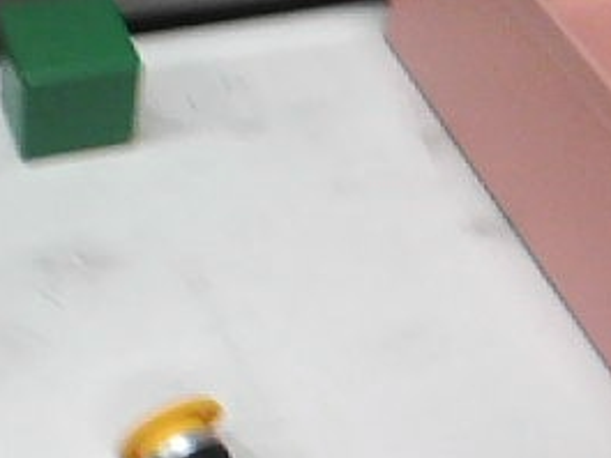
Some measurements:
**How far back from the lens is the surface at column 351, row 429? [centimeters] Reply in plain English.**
From where the picture was taken, the surface at column 351, row 429 is about 40.9 cm away.

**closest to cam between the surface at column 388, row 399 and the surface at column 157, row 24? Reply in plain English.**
Weighing the surface at column 388, row 399 against the surface at column 157, row 24 for camera distance, the nearer is the surface at column 388, row 399.

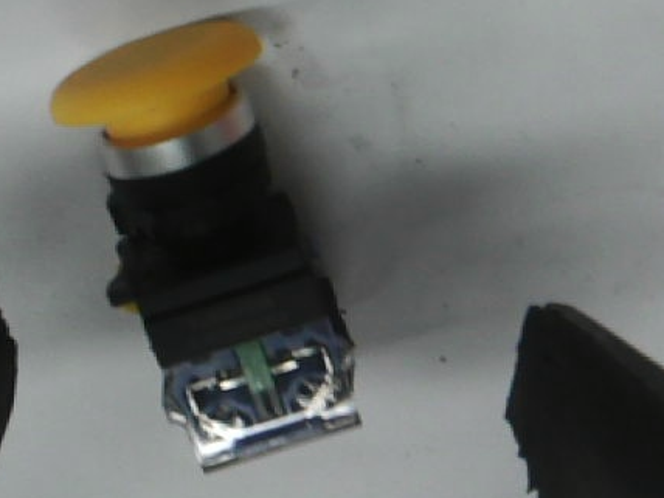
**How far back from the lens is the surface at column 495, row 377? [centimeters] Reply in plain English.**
From where the picture was taken, the surface at column 495, row 377 is about 17.7 cm away.

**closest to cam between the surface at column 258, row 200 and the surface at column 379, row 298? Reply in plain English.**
Weighing the surface at column 258, row 200 against the surface at column 379, row 298 for camera distance, the nearer is the surface at column 258, row 200.

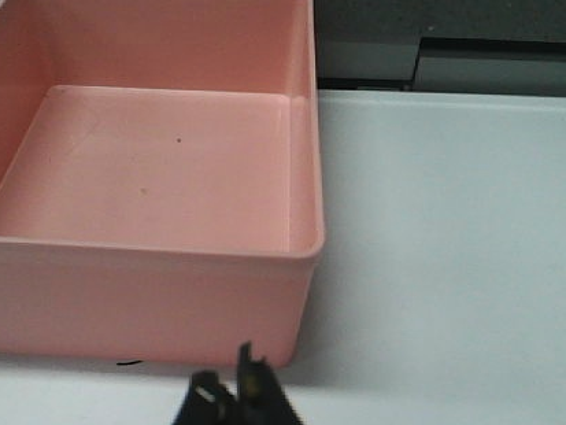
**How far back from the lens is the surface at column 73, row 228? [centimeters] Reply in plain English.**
From where the picture was taken, the surface at column 73, row 228 is about 46.6 cm away.

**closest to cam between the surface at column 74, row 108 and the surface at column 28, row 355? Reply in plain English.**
Weighing the surface at column 74, row 108 against the surface at column 28, row 355 for camera distance, the nearer is the surface at column 28, row 355.

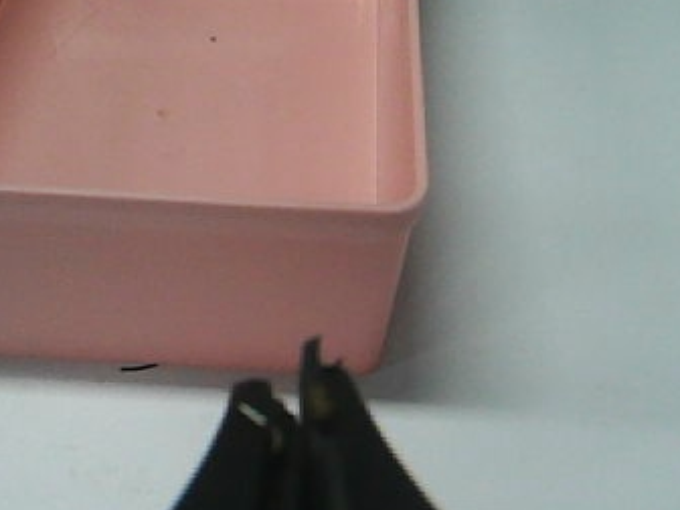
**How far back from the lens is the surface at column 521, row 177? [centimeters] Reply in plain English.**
From where the picture was taken, the surface at column 521, row 177 is about 48.4 cm away.

